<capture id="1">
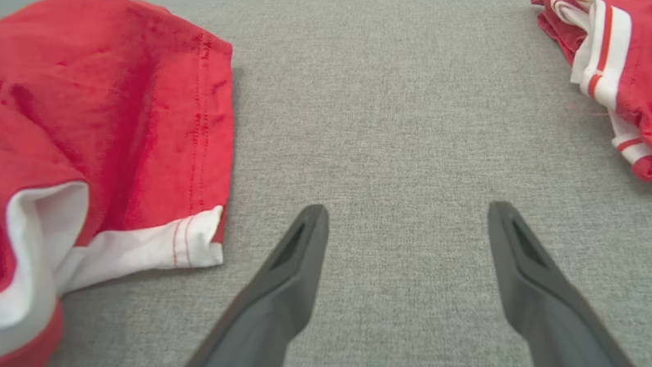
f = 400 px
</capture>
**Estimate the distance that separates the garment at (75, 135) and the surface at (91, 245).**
4.6 cm.

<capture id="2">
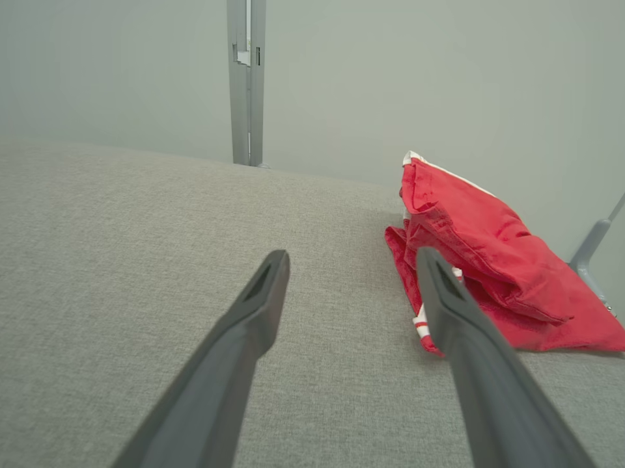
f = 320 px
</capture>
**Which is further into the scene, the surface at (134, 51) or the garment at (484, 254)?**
The surface at (134, 51).

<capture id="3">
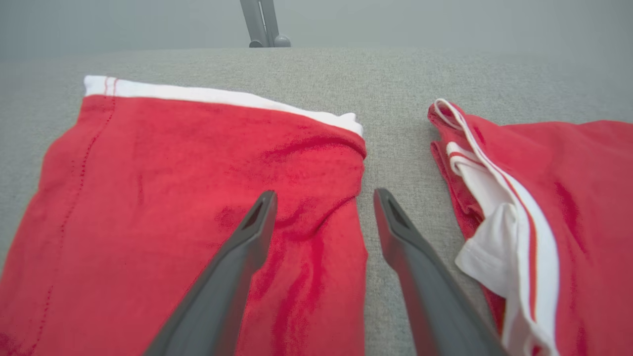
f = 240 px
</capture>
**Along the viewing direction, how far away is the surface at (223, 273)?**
6.9 cm.

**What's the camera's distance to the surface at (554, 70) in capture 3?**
24.6 cm.

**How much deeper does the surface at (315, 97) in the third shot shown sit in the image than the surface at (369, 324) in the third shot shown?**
10.5 cm.

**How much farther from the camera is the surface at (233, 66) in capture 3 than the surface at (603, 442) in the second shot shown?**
8.8 cm.

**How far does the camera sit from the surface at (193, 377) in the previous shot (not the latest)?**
6.5 cm.

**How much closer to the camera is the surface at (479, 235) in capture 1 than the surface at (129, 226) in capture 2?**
15.6 cm.

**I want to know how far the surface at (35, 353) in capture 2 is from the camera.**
20.7 cm.

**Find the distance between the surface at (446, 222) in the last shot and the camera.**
14.4 cm.

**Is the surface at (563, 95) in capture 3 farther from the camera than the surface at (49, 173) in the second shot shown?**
No.

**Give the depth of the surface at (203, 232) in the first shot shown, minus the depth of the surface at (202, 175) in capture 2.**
-26.3 cm.

